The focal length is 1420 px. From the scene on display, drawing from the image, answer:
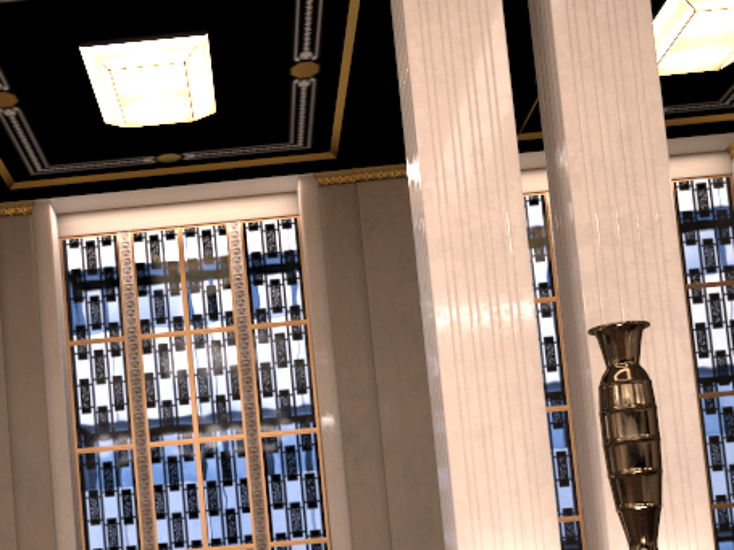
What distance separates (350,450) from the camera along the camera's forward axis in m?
16.6

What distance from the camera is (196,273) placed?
57.7 ft

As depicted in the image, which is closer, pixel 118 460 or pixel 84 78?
pixel 84 78

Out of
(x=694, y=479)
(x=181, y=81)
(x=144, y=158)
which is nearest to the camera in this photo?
(x=694, y=479)

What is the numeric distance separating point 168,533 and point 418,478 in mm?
3087

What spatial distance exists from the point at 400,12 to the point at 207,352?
7483mm

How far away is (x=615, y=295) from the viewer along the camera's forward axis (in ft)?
33.5

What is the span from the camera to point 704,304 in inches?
705

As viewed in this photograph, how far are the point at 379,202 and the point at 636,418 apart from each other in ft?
29.4

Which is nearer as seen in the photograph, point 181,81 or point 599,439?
point 599,439

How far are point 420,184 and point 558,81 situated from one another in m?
1.21

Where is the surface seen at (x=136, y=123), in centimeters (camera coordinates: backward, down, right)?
(-1473, -154, -236)

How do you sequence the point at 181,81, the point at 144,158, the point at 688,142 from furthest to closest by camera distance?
1. the point at 688,142
2. the point at 144,158
3. the point at 181,81

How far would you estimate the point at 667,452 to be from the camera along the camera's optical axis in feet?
32.8

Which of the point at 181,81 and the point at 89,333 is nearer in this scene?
the point at 181,81

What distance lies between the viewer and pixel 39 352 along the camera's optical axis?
16.6m

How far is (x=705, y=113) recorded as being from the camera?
17347mm

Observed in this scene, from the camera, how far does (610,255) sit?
10.3 meters

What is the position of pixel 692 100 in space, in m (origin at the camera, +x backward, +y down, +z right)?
(-16.85, -1.88, 3.59)

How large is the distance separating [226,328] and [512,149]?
767 centimetres

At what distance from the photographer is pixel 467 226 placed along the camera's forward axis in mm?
10261

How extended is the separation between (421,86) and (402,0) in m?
0.65

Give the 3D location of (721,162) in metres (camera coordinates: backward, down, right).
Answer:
(-18.27, -1.31, 4.27)
